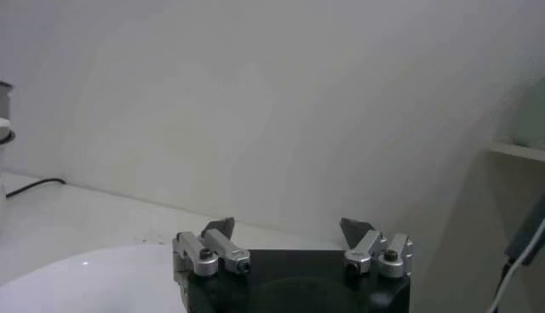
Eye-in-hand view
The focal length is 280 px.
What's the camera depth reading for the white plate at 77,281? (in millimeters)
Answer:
338 millimetres.
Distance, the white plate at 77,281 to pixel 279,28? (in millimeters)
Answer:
515 millimetres.
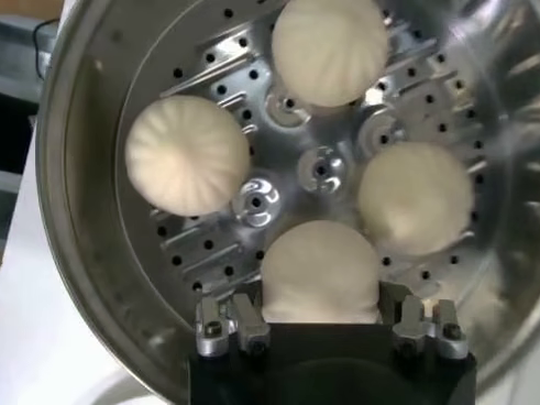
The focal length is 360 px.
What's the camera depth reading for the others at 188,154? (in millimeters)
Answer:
214 millimetres.
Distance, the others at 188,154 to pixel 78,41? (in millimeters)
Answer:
77 millimetres.
